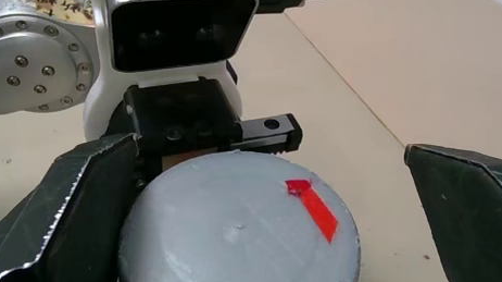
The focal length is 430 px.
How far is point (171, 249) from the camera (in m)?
0.079
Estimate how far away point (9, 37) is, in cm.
18.5
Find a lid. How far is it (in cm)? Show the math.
Location: (239, 243)
Edges: (124, 226), (359, 264)
Size in pixels = sqrt((359 - 124)^2 + (264 - 226)^2) = 238 px
Real size ≈ 4.6 cm
Depth = focal length * real size / size in pixels = 430 * 4.6 / 238 = 8.3 cm
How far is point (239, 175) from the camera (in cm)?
9.4
